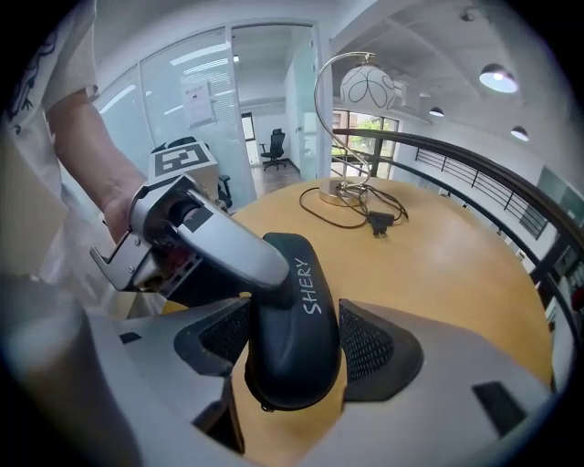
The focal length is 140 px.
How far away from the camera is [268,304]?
3.53 inches

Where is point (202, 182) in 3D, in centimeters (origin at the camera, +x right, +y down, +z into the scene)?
(-8.5, -4.8, 11.2)

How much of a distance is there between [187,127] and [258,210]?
167.2 cm

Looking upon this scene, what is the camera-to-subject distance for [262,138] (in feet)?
11.215

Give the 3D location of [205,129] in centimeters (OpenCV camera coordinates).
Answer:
(-95.8, -115.1, 115.3)

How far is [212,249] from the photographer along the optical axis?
0.077 meters

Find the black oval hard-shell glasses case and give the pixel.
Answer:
[297, 293]

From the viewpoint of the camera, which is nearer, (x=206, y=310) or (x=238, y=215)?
(x=206, y=310)

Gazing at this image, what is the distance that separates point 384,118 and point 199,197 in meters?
5.961

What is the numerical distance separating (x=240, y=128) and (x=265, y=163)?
275.6cm

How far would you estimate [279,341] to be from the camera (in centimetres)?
7.5

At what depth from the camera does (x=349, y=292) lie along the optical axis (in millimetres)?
180

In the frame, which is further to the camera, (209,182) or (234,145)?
(234,145)

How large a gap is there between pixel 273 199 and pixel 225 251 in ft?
1.246

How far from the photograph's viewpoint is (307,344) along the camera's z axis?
0.071 metres

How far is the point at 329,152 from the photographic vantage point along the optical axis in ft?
5.258

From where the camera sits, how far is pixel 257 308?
9.1 centimetres

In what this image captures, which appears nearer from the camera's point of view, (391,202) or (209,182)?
(209,182)
